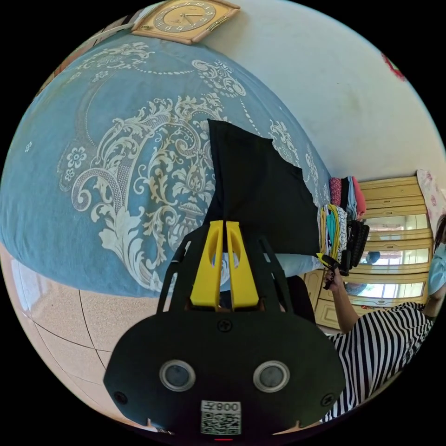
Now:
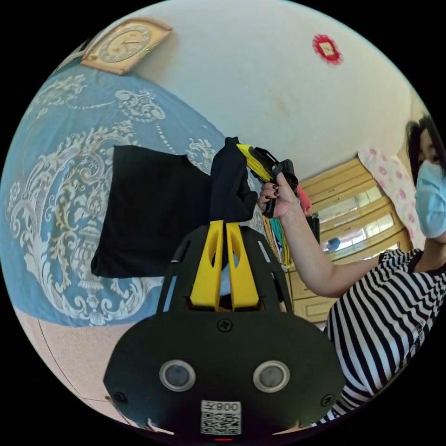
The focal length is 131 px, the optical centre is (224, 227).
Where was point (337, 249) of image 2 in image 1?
[374, 264]
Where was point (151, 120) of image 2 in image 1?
[235, 95]
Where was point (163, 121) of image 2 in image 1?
[245, 98]
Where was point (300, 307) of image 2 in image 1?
[322, 309]
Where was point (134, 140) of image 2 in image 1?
[223, 116]
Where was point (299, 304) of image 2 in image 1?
[322, 306]
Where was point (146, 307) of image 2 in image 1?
[230, 281]
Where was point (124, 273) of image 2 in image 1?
hidden
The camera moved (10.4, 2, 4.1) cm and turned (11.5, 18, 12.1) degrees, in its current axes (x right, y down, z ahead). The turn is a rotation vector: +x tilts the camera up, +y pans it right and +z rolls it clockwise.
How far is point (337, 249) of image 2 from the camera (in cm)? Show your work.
Match in image 1: (374, 264)
Lens distortion: too large to triangulate
Estimated depth ≈ 114.4 cm
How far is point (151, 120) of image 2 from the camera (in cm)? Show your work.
Match in image 1: (235, 95)
Lens distortion: too large to triangulate
Estimated depth ≈ 33.1 cm
